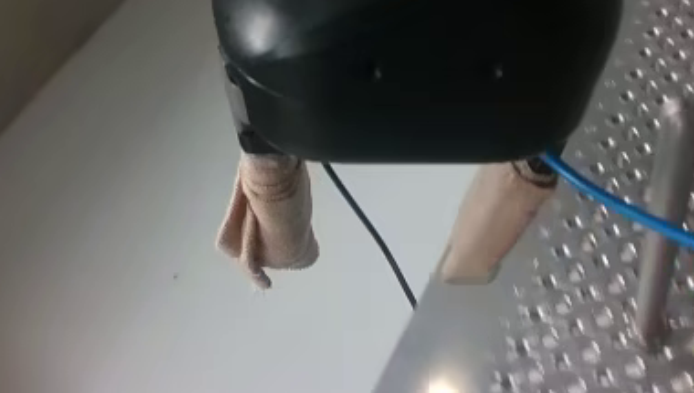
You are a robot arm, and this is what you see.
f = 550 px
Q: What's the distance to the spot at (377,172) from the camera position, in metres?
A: The spot at (377,172) appears at a camera distance of 1.353 m.
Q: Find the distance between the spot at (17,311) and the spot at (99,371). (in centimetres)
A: The segment joining the spot at (17,311) and the spot at (99,371) has a length of 38.2 cm.
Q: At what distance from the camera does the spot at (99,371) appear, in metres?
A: The spot at (99,371) has a depth from the camera of 1.253 m.
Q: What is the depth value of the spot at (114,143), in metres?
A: From the viewpoint of this photo, the spot at (114,143) is 1.768 m away.
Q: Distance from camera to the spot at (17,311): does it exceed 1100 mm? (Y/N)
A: Y
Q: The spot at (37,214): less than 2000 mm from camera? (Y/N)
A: Y
